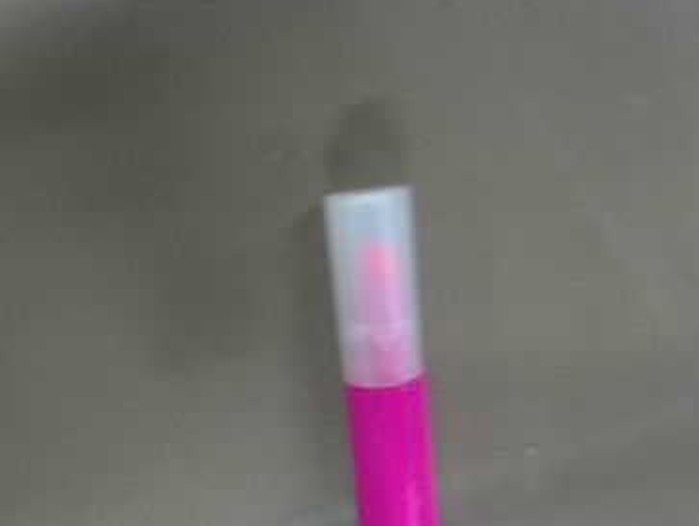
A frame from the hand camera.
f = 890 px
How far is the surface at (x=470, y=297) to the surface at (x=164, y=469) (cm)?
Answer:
7.1 centimeters.
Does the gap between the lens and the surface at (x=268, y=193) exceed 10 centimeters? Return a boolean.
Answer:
True
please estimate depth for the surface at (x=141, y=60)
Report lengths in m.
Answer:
0.169 meters.
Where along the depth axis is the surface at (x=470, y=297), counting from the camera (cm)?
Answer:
18.0 centimeters.
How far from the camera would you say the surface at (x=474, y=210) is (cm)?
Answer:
17.7 centimeters.
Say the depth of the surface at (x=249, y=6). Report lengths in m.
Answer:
0.168 meters.
